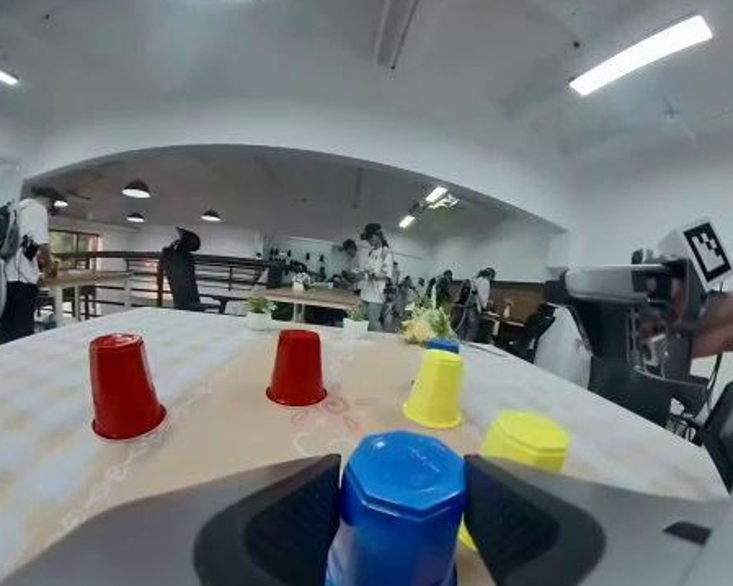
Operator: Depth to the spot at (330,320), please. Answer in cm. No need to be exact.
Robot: It's about 341 cm away.
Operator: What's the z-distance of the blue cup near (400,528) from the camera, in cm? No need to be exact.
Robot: About 5 cm from the camera.
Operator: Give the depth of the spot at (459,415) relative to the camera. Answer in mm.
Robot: Its depth is about 253 mm.
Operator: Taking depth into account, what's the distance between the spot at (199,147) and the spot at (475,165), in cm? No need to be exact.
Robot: Just about 302 cm.
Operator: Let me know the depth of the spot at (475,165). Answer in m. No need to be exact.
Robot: It's 2.58 m away.
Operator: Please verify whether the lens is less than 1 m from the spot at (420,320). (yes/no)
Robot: yes
